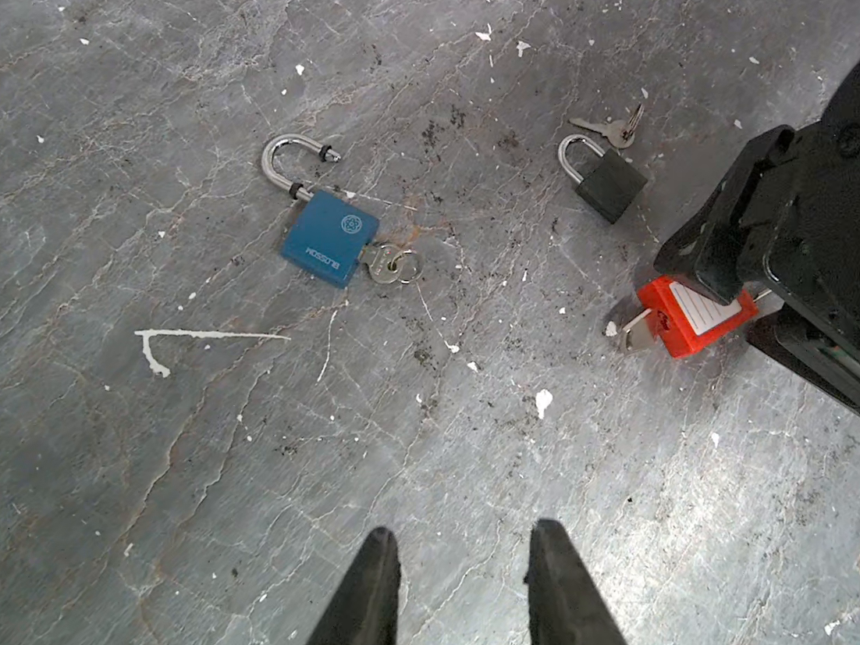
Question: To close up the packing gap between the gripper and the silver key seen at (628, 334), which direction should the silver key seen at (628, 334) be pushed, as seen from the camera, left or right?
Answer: Left.

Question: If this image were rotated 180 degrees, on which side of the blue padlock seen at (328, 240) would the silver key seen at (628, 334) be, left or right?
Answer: Left.

